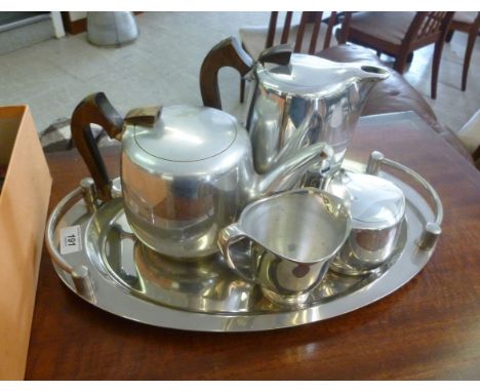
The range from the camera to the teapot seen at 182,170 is 0.667m.
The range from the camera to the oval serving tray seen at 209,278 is 0.768m.
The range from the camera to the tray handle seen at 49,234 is 0.770m.
